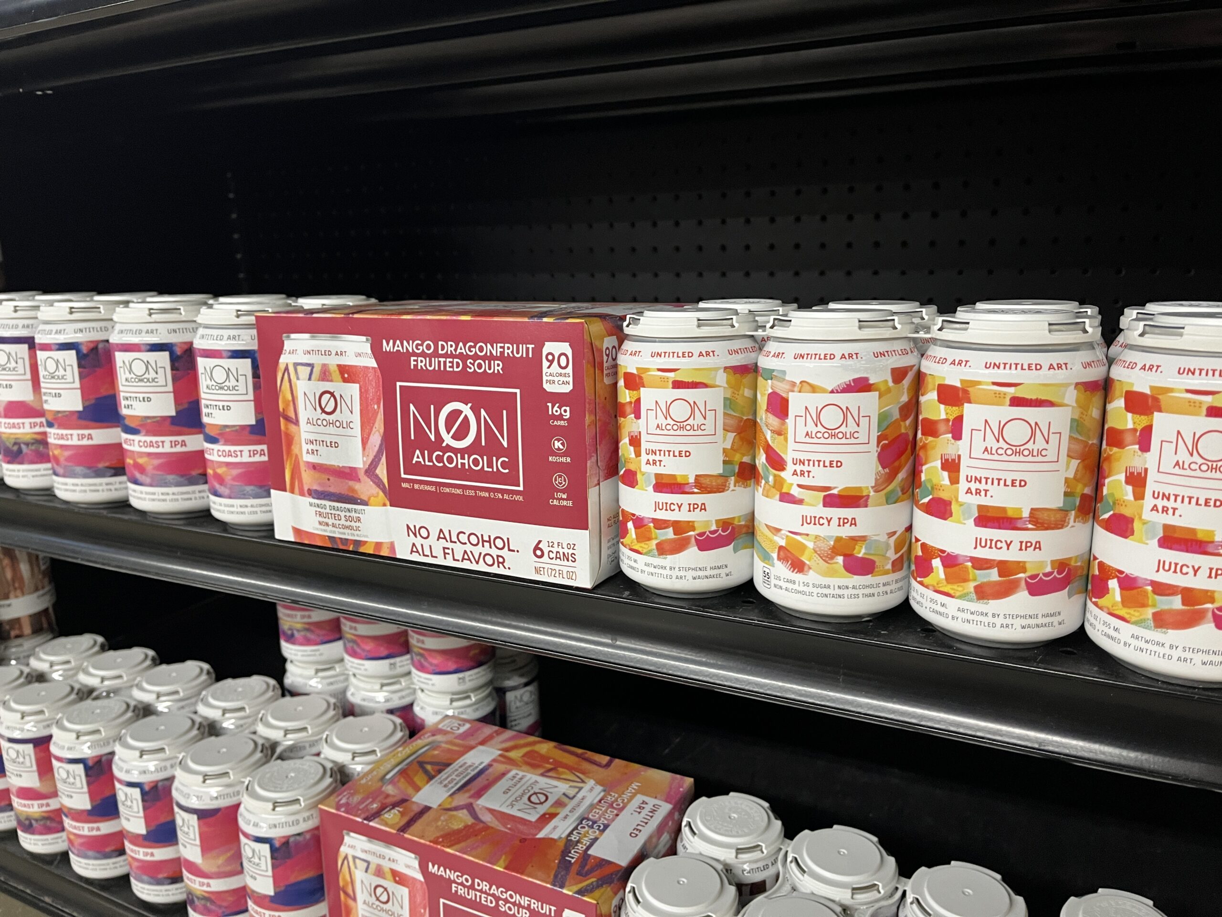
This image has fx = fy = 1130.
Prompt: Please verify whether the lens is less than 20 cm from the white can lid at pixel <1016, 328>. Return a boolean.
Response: false

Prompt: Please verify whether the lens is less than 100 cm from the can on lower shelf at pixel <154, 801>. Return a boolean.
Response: true

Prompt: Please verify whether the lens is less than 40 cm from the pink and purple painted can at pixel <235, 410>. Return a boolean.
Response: false

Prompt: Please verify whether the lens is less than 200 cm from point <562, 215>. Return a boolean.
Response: true

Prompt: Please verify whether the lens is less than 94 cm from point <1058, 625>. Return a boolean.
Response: true

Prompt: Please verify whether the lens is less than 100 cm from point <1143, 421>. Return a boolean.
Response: true

